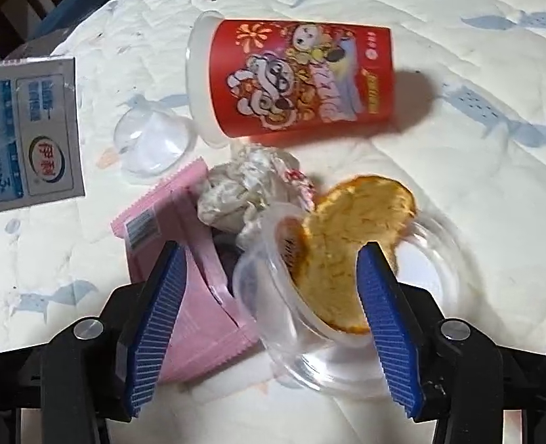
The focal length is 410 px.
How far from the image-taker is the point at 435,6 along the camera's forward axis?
284 mm

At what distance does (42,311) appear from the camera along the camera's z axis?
0.26 m

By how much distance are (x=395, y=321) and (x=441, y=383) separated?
0.067ft

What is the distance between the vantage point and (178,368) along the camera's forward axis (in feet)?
0.60

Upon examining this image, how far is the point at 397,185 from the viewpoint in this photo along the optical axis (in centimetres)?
17.2

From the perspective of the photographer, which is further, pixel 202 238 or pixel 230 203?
pixel 202 238

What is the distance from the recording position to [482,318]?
0.523 ft

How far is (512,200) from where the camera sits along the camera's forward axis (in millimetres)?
180

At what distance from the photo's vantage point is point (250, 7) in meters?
0.40

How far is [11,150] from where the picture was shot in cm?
14.5

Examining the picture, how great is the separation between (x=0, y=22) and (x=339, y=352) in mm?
3388

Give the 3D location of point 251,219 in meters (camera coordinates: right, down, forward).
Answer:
(-0.010, -0.001, 0.184)

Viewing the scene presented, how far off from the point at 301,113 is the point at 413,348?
17.1 cm

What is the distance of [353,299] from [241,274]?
0.05 metres

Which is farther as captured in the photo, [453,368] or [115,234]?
[115,234]

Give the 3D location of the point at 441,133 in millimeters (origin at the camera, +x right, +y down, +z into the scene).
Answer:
(99, -49, 218)

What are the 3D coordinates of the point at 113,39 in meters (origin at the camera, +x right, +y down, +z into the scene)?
(-0.233, -0.255, 0.508)

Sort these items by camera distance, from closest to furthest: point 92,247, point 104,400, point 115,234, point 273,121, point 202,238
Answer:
1. point 104,400
2. point 202,238
3. point 273,121
4. point 115,234
5. point 92,247

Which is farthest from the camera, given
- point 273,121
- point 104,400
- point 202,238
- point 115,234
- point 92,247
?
point 92,247

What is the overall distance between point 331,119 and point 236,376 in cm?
15.1

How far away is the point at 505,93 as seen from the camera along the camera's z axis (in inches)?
8.40

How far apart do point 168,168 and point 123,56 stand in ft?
0.84

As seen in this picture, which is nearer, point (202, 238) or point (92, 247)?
point (202, 238)
